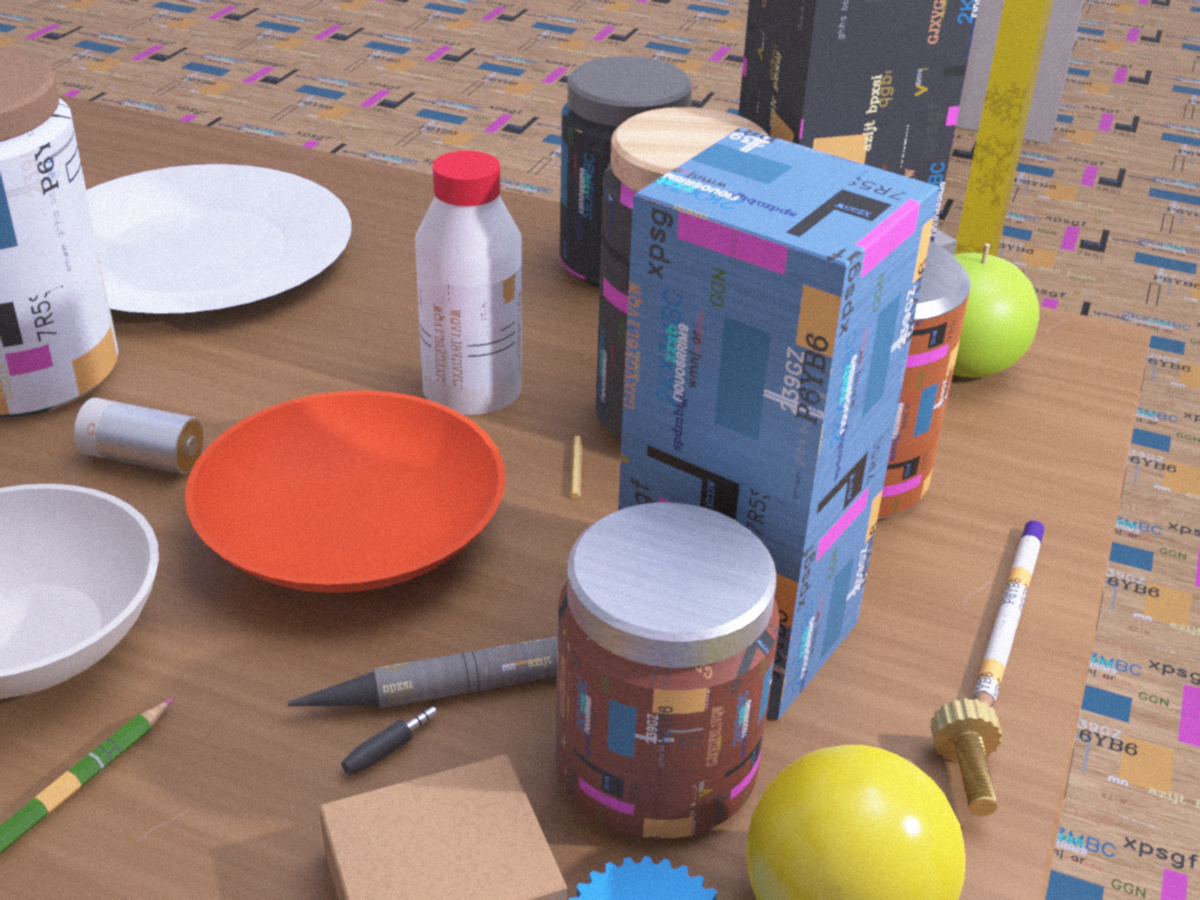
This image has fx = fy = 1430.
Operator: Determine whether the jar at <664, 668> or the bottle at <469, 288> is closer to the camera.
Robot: the jar
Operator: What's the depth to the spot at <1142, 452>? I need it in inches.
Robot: around 90.6 inches
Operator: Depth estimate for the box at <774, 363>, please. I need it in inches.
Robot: around 17.8 inches
